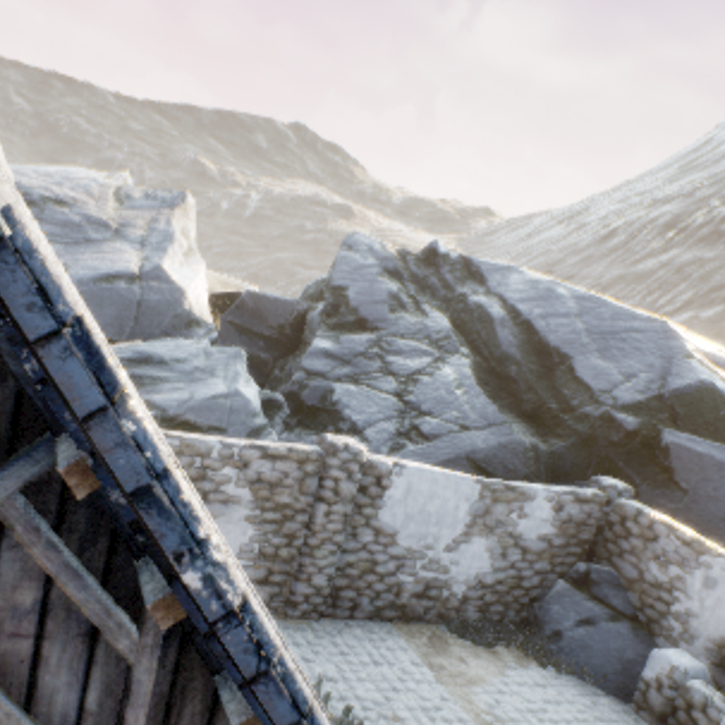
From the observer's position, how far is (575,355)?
19.7 metres

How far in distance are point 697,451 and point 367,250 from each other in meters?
11.7

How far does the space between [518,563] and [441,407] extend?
4.35 meters

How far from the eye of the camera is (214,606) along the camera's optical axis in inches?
70.3

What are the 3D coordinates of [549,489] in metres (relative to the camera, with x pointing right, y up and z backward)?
(3.50, -2.50, -14.72)

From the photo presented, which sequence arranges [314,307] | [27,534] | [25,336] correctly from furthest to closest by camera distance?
[314,307]
[27,534]
[25,336]

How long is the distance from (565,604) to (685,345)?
27.8 feet

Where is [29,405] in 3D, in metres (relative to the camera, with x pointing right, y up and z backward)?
(-0.87, -0.12, -1.94)

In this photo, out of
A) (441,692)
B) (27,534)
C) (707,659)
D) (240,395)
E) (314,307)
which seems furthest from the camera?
(314,307)

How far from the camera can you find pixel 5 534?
77.4 inches

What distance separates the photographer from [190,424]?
15.6 metres

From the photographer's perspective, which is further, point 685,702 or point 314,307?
point 314,307

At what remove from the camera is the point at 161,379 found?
17022mm

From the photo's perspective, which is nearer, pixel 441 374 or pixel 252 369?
pixel 441 374

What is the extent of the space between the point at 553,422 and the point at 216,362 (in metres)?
8.20

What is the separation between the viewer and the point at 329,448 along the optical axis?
12576mm

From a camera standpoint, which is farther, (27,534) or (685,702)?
(685,702)

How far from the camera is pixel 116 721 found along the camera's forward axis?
2196 millimetres

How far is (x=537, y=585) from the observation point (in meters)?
15.0

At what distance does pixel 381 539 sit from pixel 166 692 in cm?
1139

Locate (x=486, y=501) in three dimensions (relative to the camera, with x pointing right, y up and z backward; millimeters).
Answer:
(2250, -2634, -14138)

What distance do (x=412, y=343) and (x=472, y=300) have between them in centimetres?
263

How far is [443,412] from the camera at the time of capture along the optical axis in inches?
695
